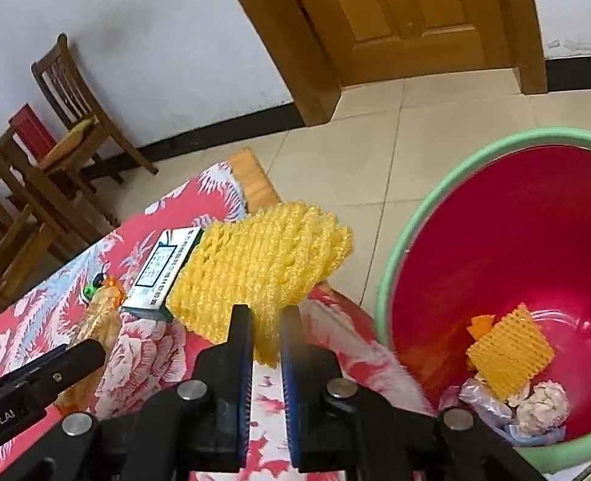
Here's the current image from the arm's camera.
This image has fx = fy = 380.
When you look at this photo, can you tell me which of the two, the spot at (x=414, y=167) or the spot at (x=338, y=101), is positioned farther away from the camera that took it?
the spot at (x=338, y=101)
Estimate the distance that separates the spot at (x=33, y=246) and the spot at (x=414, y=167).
about 50.5 inches
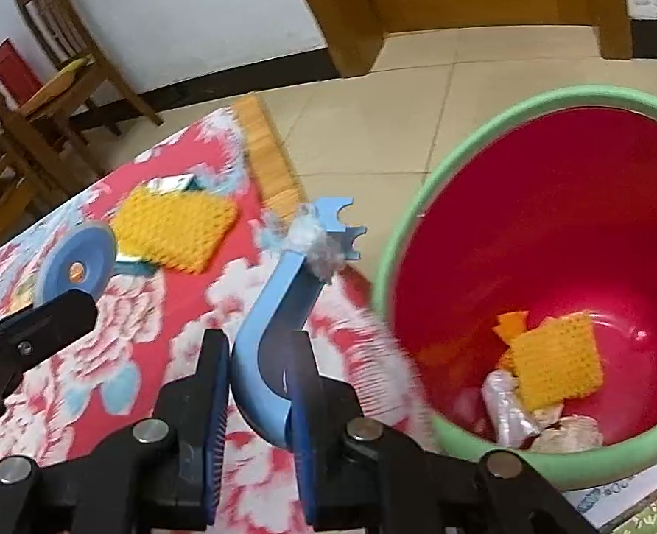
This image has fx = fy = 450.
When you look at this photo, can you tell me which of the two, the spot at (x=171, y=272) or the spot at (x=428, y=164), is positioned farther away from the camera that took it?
the spot at (x=428, y=164)
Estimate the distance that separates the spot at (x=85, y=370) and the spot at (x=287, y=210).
about 7.1 inches
